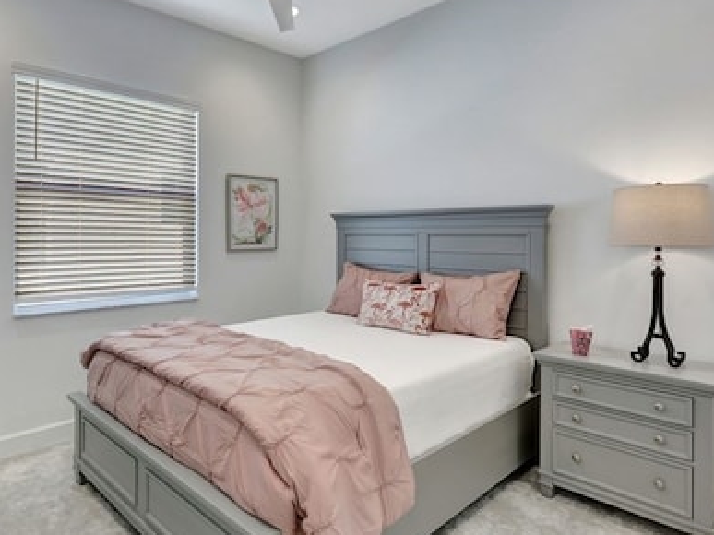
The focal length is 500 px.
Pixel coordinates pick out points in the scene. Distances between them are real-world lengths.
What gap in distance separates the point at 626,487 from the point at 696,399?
0.55 m

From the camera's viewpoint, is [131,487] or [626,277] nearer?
[131,487]

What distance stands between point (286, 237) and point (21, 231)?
2.26m

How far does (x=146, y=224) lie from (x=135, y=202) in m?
0.19

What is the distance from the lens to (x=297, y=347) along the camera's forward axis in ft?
8.36

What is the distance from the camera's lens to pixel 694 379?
2.50 meters

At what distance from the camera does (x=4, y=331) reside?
9.15 feet

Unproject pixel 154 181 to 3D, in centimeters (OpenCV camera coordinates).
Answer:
(-156, -65, 354)

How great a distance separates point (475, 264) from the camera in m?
3.54

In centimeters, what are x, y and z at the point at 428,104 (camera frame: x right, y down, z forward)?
(51, -124, 379)

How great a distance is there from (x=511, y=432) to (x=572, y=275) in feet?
3.27

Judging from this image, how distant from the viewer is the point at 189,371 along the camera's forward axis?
1.99m

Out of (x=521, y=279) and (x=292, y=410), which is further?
(x=521, y=279)

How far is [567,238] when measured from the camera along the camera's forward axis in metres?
3.24

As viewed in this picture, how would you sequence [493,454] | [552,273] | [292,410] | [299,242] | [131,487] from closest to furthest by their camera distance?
[292,410], [131,487], [493,454], [552,273], [299,242]

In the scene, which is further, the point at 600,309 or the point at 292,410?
the point at 600,309

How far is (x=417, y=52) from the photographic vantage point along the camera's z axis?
380 cm

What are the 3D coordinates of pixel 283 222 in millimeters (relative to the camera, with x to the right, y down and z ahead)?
(-707, -426, 4508)

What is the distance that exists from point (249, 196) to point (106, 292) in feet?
4.74

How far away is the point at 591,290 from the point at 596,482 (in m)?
1.03

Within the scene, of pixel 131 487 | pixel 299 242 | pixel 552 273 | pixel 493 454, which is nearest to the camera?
pixel 131 487

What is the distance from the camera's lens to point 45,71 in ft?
9.23

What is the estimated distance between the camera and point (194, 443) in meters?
1.84
